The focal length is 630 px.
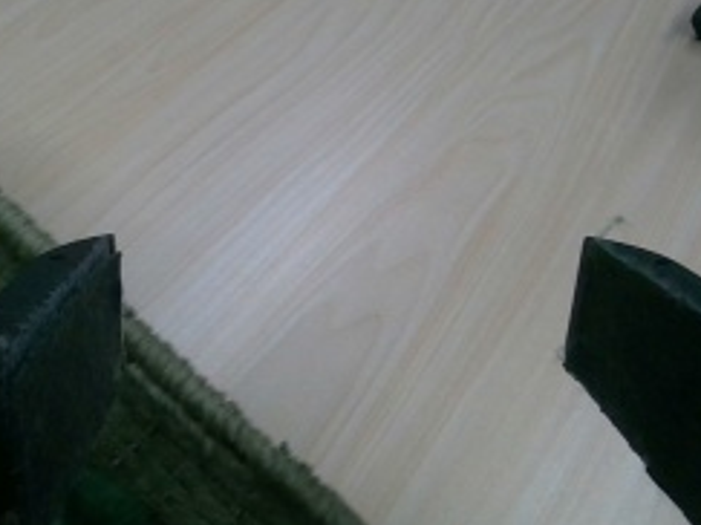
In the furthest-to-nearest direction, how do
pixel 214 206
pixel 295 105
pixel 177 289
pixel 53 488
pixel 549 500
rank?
pixel 295 105, pixel 214 206, pixel 177 289, pixel 549 500, pixel 53 488

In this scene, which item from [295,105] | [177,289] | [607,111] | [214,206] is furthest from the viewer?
[607,111]

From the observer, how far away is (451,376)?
0.27 m

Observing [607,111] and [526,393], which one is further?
[607,111]

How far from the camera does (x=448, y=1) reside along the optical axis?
400 millimetres

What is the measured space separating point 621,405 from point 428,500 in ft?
0.56

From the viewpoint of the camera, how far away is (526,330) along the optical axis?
0.953 ft

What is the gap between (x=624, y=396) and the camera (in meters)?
0.09

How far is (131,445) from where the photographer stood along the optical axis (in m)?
0.23

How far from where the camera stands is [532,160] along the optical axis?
0.34 metres

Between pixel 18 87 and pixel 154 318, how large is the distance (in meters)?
0.16

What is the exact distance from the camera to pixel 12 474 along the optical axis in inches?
2.55

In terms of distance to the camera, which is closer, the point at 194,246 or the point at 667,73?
the point at 194,246

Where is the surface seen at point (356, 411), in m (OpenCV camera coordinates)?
(0.001, 0.061, 0.261)

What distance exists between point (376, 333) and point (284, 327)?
4.1 cm

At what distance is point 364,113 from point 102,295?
27.3 cm

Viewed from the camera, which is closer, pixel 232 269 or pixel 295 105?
pixel 232 269

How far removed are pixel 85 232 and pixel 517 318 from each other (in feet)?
0.67

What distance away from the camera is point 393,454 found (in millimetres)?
255

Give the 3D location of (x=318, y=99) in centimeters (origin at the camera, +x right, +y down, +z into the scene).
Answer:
(-1.8, -9.1, 34.4)

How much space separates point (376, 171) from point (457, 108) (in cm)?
6.8

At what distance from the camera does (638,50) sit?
1.309 ft

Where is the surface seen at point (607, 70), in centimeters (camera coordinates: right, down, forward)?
(15.2, -11.5, 38.5)
